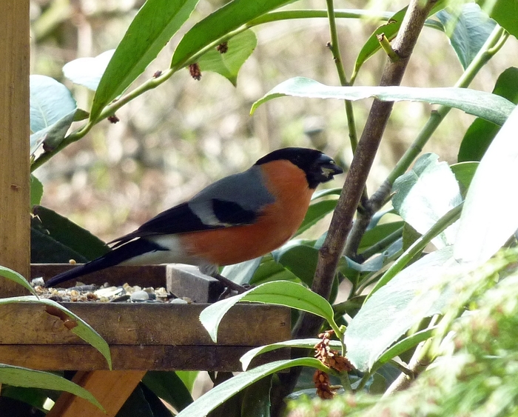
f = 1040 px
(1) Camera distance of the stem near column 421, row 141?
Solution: That's 456mm.
